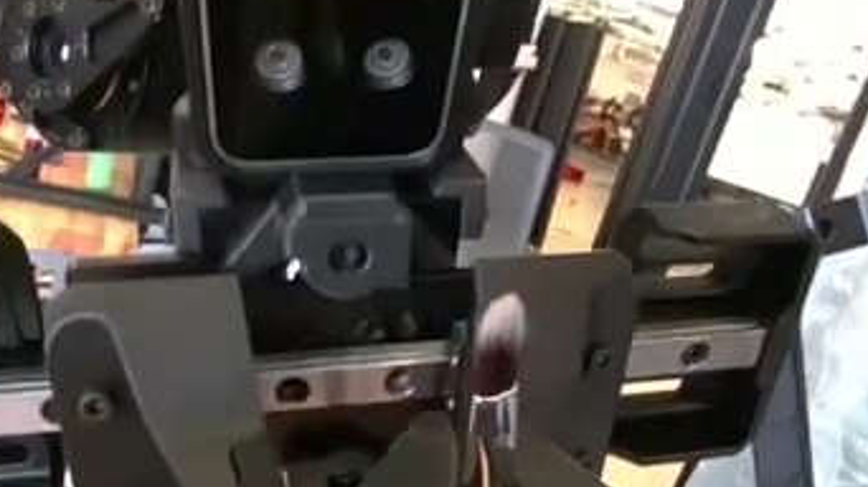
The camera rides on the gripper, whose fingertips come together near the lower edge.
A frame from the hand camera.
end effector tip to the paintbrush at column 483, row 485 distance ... 20 mm.
